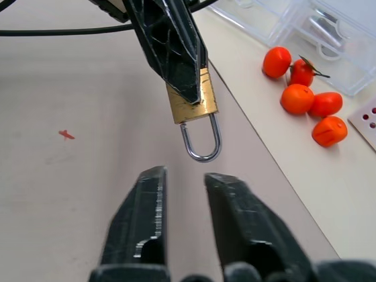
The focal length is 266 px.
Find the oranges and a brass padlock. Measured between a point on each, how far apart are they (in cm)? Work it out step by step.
Oranges: at (298, 96), depth ≈ 34.8 cm
Brass padlock: at (191, 114), depth ≈ 13.0 cm
Difference across the image ≈ 17.2 cm
Depth difference = 34.8 - 13.0 = 21.8 cm
Straight-line distance = sqrt(difference across the image^2 + depth difference^2) = sqrt(17.2^2 + 21.8^2) = 27.8 cm
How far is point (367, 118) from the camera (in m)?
0.376
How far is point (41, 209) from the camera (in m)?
0.205
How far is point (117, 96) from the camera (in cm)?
28.5
